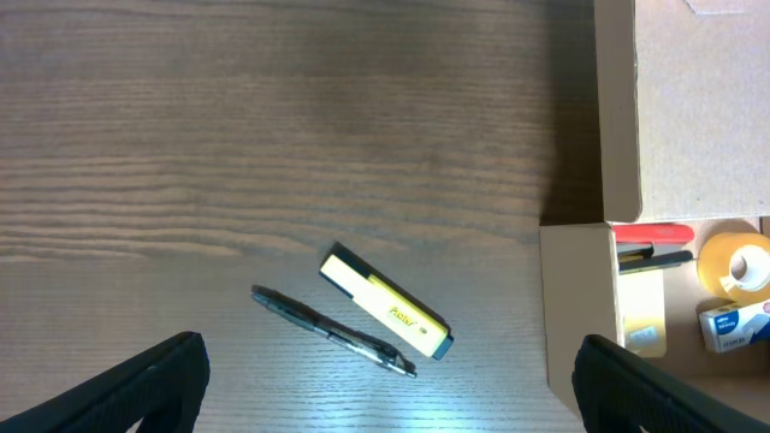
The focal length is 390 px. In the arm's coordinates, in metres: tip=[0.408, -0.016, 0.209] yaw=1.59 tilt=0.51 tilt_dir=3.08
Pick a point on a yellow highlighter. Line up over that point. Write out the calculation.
Yellow highlighter: at (349, 272)
Spot straight below the gripper: (374, 273)
Offset right in the image ≈ -0.019 m
Offset up in the image ≈ 0.001 m
Image right, in the arm's axes = (cos(yaw), sin(yaw)) = (cos(1.59), sin(1.59)) = (-0.019, 1.000)
Image up, in the arm's axes = (-sin(yaw), cos(yaw)) = (-1.000, -0.019)
Move = offset right × image right + offset up × image up = -0.019 × (-0.019, 1.000) + 0.001 × (-1.000, -0.019) = (-0.001, -0.019) m
Goal = tip + move = (0.408, -0.016) + (-0.001, -0.019) = (0.407, -0.035) m
Distance to move = √((-0.001)² + (-0.019)²) = 0.019 m
Lined up to begin with (within 0.02 m)? 0.019 < 0.02, so yes
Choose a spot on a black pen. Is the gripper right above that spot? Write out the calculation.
Black pen: at (295, 312)
Spot straight below the gripper: (374, 273)
Offset right in the image ≈ -0.061 m
Offset up in the image ≈ -0.031 m
Image right, in the arm's axes = (cos(yaw), sin(yaw)) = (cos(1.59), sin(1.59)) = (-0.019, 1.000)
Image up, in the arm's axes = (-sin(yaw), cos(yaw)) = (-1.000, -0.019)
Move = offset right × image right + offset up × image up = -0.061 × (-0.019, 1.000) + (-0.031) × (-1.000, -0.019) = (0.032, -0.060) m
Goal = tip + move = (0.408, -0.016) + (0.032, -0.060) = (0.440, -0.076) m
Distance to move = √(0.032² + (-0.060)²) = 0.068 m
Lined up (within 0.02 m)? 0.068 ≥ 0.02, so no
